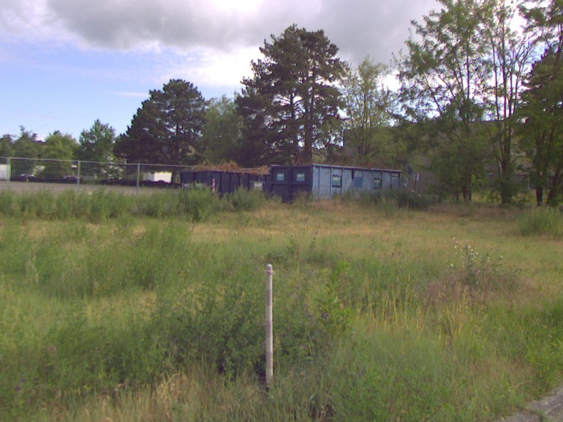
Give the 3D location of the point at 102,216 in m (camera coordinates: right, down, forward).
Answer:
(-4.60, 0.13, 14.61)

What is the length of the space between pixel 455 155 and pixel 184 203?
11191 millimetres

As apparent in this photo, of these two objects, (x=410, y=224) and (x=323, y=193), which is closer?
(x=410, y=224)

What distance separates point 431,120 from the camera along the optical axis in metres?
24.7

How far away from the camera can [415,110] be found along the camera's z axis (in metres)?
27.9

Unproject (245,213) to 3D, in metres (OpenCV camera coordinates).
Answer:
(-1.16, 0.06, 18.42)

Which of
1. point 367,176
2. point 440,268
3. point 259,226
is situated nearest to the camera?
point 440,268

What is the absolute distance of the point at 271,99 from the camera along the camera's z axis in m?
62.3

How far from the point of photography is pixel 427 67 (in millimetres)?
26449

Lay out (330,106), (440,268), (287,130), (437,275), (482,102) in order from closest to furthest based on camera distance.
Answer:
(437,275) < (440,268) < (482,102) < (287,130) < (330,106)

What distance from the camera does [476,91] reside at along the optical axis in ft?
88.5

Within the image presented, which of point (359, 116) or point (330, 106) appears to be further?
point (330, 106)

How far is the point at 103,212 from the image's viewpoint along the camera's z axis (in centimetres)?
1468

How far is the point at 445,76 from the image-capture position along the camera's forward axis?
28586 mm

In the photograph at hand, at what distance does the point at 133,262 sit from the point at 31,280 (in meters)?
1.20

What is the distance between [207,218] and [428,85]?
45.1 feet

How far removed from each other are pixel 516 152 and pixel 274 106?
3724 cm

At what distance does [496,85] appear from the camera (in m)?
23.0

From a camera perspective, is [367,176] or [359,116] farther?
[359,116]

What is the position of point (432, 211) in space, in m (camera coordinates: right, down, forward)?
(5.77, 0.01, 22.54)

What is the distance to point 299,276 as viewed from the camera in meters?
8.35

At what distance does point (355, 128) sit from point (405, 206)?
40.4 m

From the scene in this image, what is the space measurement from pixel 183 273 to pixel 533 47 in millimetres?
23962
